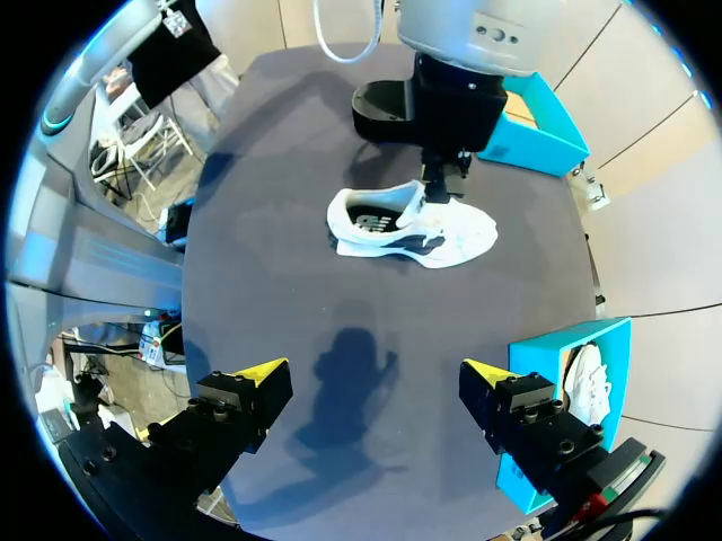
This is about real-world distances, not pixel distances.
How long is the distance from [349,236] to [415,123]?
207mm

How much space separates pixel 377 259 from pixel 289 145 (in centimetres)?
31.7

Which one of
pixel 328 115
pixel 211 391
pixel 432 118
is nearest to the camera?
pixel 211 391

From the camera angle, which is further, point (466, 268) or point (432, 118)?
point (466, 268)

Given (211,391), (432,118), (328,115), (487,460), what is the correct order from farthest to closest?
(328,115) > (487,460) > (432,118) > (211,391)

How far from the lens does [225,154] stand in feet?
1.369

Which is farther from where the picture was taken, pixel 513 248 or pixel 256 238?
pixel 513 248

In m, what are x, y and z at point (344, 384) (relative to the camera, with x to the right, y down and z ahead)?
(-0.054, 0.180, 0.366)

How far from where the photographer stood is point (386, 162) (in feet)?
1.436

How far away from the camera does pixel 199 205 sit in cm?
39.3

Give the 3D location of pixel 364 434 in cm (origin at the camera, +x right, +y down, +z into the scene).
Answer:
(-2.1, 27.7, 35.2)

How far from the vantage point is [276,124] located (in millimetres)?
439

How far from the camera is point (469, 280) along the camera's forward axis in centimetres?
41.2

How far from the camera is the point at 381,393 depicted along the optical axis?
368 mm

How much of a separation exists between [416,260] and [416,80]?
307 millimetres

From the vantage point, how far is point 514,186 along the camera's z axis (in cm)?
45.8

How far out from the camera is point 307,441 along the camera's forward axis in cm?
34.0

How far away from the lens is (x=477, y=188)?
0.446 metres

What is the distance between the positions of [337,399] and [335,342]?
10.2cm

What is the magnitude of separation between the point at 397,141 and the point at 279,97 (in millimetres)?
543

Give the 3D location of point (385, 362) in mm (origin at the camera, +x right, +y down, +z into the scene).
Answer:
(14, 142, 377)

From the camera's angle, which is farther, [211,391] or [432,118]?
[432,118]

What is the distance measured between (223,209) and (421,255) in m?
0.397
